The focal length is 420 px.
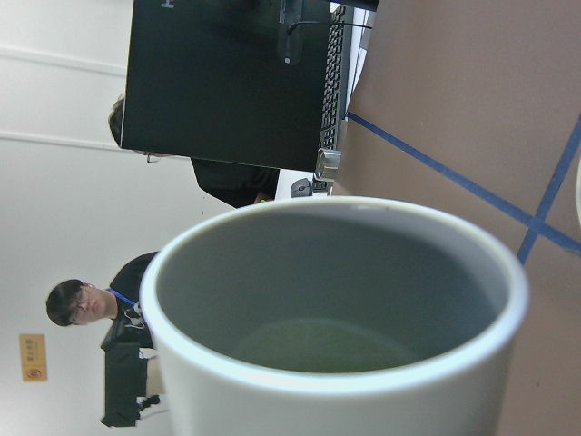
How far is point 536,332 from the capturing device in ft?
1.078

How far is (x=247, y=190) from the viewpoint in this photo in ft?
5.296

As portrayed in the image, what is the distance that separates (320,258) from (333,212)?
0.013m

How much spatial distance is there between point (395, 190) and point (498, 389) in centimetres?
45.8

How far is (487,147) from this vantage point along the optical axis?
1.288ft

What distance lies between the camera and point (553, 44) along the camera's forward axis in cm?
33.2

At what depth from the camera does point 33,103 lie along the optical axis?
2.251 meters

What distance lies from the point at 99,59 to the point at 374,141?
6.945ft

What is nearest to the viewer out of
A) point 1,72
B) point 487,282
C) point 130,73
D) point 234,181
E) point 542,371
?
point 487,282

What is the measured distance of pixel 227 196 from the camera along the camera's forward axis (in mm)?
1634

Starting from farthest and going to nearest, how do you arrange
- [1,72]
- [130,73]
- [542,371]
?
[1,72]
[130,73]
[542,371]

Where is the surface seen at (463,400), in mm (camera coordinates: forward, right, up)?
(75, 31, -33)

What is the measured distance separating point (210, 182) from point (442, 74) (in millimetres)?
1234

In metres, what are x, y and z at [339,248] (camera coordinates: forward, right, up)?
(0.116, 0.013, -0.009)

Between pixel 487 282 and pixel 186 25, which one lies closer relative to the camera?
pixel 487 282

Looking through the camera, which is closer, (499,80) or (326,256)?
(326,256)

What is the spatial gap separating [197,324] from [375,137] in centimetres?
53.9

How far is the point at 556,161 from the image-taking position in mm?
322

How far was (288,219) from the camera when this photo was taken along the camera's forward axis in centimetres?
11.4

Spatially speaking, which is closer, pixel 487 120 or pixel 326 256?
pixel 326 256

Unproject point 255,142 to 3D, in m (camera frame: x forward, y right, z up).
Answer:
(0.690, -0.060, 0.122)

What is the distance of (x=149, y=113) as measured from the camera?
636 millimetres

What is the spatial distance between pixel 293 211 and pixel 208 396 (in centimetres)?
5.7
